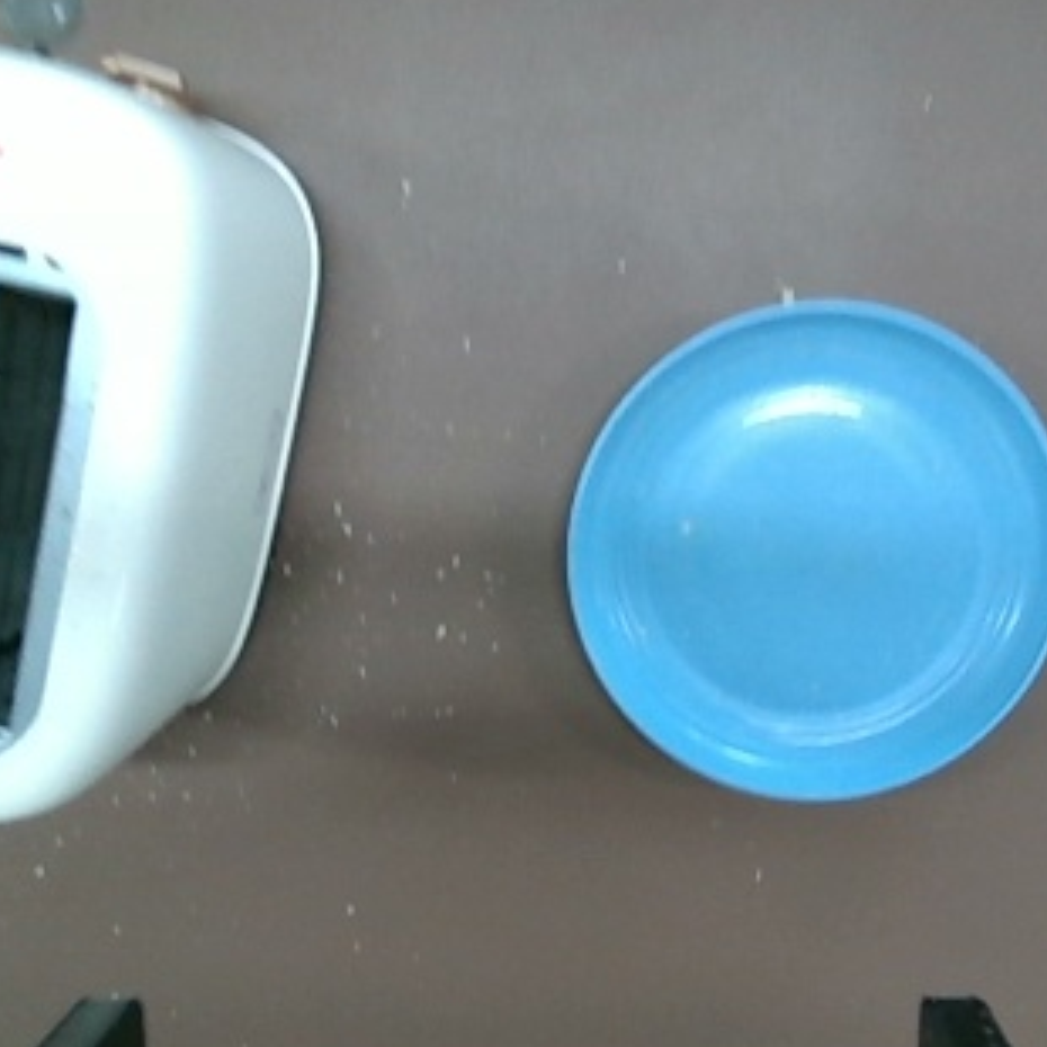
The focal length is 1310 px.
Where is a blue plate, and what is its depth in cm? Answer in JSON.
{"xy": [822, 518], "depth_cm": 52.9}
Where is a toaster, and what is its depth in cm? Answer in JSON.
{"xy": [103, 254], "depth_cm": 35.4}
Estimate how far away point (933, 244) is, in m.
0.52
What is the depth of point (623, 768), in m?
0.55
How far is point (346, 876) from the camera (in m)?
0.55
